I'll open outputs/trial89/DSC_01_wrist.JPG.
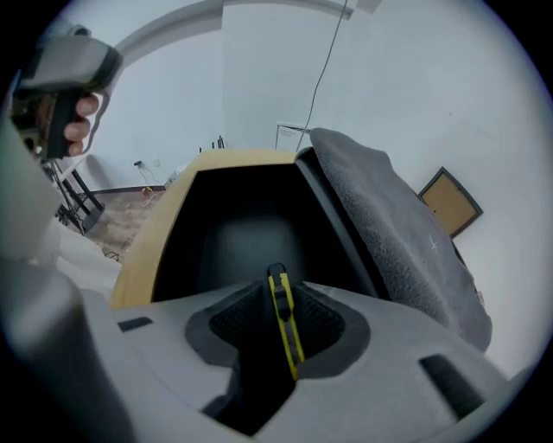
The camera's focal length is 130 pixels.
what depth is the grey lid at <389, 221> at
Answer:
6.7 centimetres
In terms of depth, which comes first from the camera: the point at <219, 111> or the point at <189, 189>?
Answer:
The point at <189, 189>
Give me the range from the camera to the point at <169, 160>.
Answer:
93.9 centimetres
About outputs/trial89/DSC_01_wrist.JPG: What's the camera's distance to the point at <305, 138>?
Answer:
68.9 centimetres
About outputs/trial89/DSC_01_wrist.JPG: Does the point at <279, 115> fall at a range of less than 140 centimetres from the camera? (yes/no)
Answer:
Yes
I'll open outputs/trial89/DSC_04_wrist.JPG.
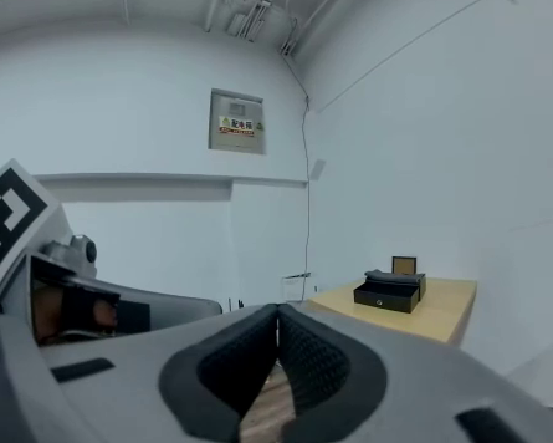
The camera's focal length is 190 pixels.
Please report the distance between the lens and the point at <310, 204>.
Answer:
164.3 centimetres
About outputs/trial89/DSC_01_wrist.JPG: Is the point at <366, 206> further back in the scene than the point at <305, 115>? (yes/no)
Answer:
No
